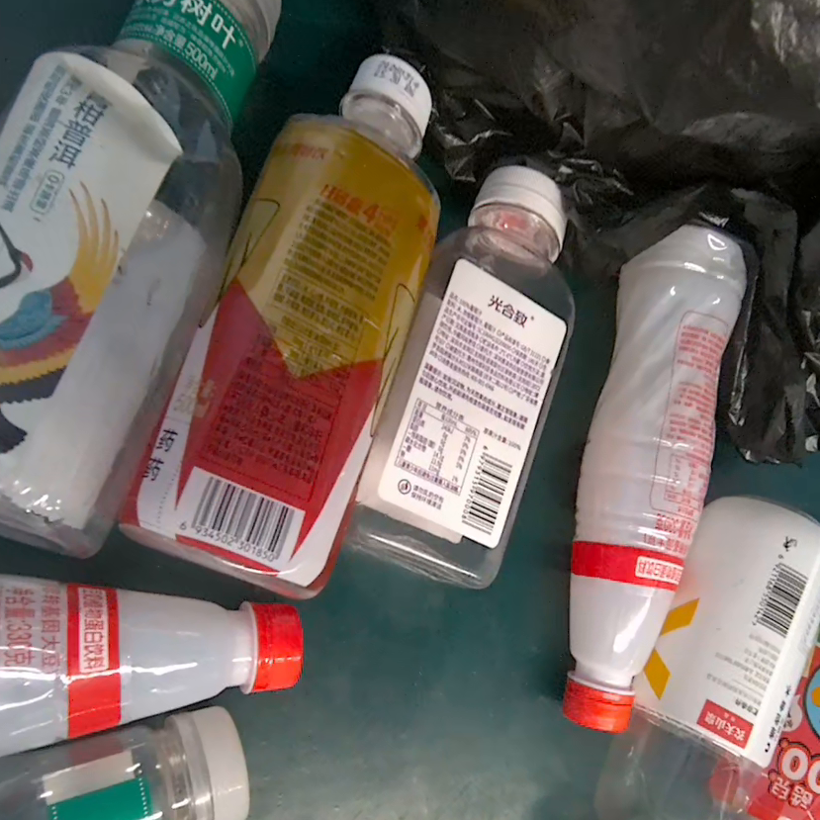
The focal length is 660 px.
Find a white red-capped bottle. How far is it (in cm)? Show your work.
Position in the image: (683, 282)
Edges: (581, 463), (705, 488)
Apparent size = sqrt((705 - 581)^2 + (488 - 463)^2) = 126 px
True size: about 5.3 cm
Distance = focal length * true size / apparent size = 660 * 5.3 / 126 = 27.8 cm
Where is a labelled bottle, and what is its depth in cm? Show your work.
Position in the image: (459, 426)
Edges: (416, 571), (538, 172)
Apparent size = sqrt((538 - 416)^2 + (571 - 172)^2) = 417 px
True size: about 15.5 cm
Distance = focal length * true size / apparent size = 660 * 15.5 / 417 = 24.5 cm
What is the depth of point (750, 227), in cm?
25.8
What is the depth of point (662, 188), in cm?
25.9
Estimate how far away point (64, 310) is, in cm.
17.8
